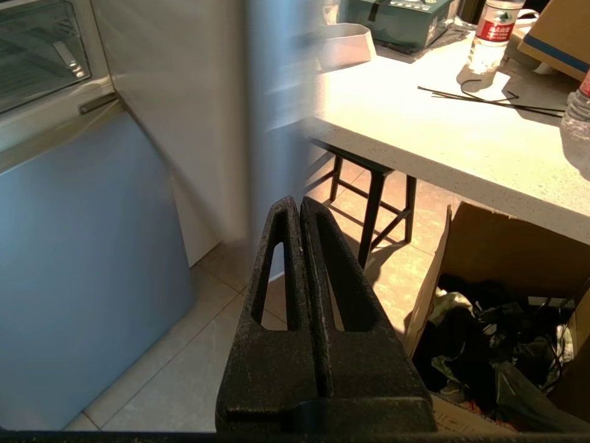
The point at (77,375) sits 98.4 centimetres from the camera.
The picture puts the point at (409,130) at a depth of 65.8 centimetres.
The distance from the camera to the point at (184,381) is 116.8 centimetres.
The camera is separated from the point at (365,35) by 81.9 centimetres.
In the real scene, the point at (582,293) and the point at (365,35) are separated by 95.8 centimetres, point to point.
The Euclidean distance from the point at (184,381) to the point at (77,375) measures 30.7 centimetres.
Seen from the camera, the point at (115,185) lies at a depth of 84.3 centimetres.
